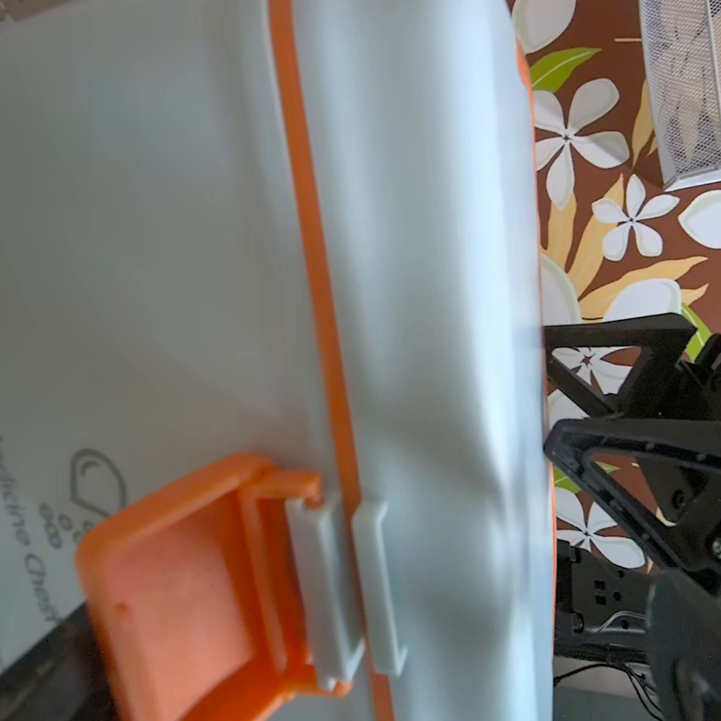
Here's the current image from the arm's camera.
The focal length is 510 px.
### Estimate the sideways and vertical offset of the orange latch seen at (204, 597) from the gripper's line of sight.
Left by 0.032m / up by 0.013m

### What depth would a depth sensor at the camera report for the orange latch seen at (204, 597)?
About 0.082m

